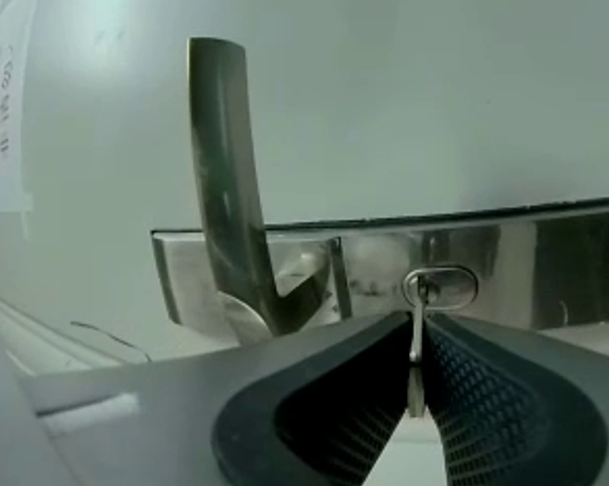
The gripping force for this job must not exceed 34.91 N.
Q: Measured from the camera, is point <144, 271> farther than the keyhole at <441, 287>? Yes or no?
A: yes
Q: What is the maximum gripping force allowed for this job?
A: The maximum gripping force allowed is 34.91 N.
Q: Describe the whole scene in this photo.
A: Dark, textured gripper fingers hold a thin key at a lock set in a shiny metal plate. A metal lever handle is to the left of the lock, and the surface behind is a plain pale grey-green. Part of a white sheet with handwriting shows at the left edge.
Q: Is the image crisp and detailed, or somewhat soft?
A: Somewhat soft and low-detail
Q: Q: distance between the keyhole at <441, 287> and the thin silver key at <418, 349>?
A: approximately 5.3 cm
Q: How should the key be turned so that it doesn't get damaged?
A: Gently, kept straight, without bending
